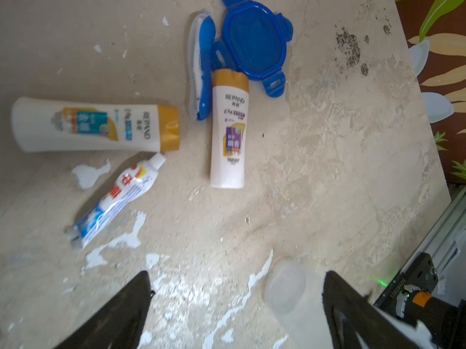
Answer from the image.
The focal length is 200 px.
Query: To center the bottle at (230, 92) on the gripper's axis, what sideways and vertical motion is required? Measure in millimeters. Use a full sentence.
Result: It's 7 millimeters to the left and 65 millimeters up in the gripper's frame.
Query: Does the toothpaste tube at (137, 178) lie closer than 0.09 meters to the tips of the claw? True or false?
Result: false
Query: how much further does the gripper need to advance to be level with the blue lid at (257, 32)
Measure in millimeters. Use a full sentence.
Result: To be level with the blue lid at (257, 32), the gripper must still advance 227 millimeters.
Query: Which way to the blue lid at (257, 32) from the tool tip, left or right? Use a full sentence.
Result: In the photo, the blue lid at (257, 32) is found to the right of the gripper.
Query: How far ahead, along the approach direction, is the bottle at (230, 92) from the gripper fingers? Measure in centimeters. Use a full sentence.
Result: The gripper's remaining advance to be level with the bottle at (230, 92) is 16 centimeters.
